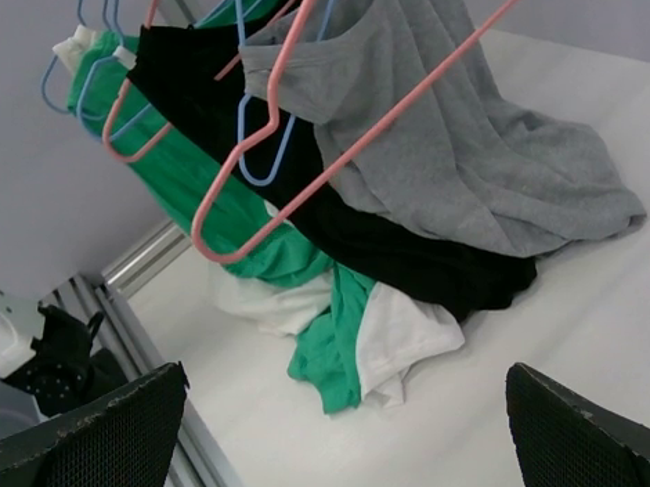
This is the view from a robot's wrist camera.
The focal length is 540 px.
Question: If one arm comes in from the left edge of the photo and another from the right, which arm is nearer to the black garment seen at <468, 280>, right or left?
Answer: right

Question: To move the black garment seen at <468, 280> toward the middle of the image, do I slide it right or left?
Answer: left

